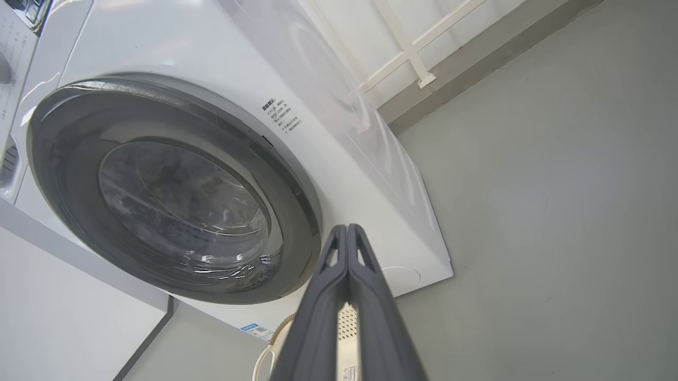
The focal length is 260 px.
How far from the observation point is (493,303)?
44.7 centimetres

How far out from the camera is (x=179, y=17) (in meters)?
0.245

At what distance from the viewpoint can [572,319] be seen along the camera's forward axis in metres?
0.361

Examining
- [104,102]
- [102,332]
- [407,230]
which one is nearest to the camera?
[104,102]

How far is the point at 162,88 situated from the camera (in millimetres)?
280

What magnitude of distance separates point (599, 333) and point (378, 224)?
0.332 meters

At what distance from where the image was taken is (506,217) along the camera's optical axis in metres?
0.528

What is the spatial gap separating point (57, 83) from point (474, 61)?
3.394 ft

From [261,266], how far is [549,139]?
2.191 ft

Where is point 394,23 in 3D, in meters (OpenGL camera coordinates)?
(0.188, 0.554, -0.868)

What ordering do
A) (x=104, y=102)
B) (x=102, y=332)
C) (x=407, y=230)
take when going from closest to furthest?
(x=104, y=102) → (x=407, y=230) → (x=102, y=332)

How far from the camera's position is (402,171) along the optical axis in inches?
22.32

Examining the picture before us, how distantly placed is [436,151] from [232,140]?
0.667 meters

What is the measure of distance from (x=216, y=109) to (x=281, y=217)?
0.163 metres

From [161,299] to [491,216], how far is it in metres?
1.582

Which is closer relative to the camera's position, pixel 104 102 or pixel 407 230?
pixel 104 102

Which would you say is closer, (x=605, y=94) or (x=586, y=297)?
(x=586, y=297)

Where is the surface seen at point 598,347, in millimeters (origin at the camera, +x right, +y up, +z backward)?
(345, -212, -324)

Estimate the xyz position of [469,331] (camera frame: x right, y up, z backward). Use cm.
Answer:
(22.7, -24.9, -44.3)

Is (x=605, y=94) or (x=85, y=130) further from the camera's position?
(x=605, y=94)

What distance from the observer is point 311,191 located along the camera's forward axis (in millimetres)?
369

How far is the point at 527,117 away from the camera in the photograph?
65.8 cm

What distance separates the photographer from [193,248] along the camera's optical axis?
497 mm
